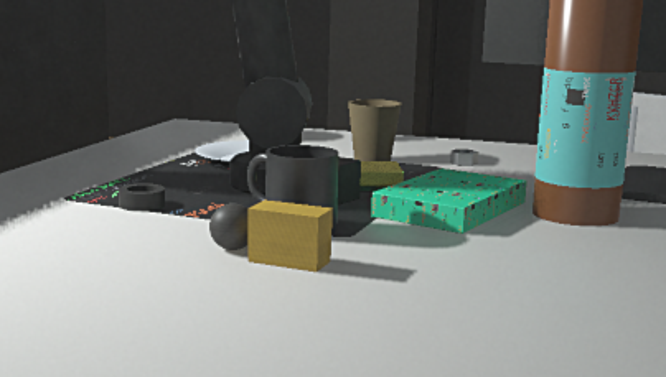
**Can you tell how far the cup near (x=373, y=129) is from the camera?**
120.2 cm

**What distance is the bottle near (x=589, y=79) from the camera at?**
91.6 cm

**In this picture, how far from the camera is the mug near (x=299, y=176)?**
85.7 cm

**What's the depth of point (x=409, y=203) in this frame?**
93.0 cm

**Quick one: depth of point (x=381, y=181)?**
106.7 cm

**closest to cam between point (x=226, y=129) and point (x=599, y=206)?**
point (x=599, y=206)

